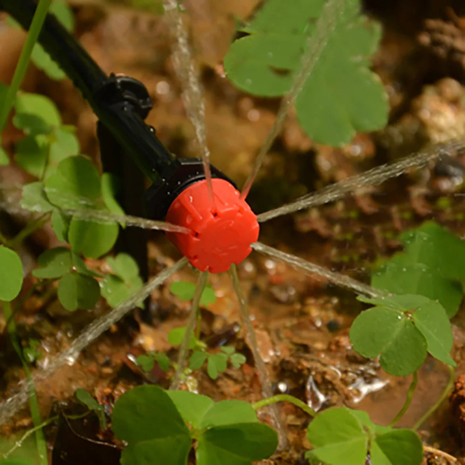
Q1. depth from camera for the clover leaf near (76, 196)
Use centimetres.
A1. 14.9 centimeters

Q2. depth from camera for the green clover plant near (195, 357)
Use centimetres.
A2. 15.0 centimeters

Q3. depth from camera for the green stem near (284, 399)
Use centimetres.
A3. 14.0 centimeters

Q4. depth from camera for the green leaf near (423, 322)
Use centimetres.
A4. 13.2 centimeters

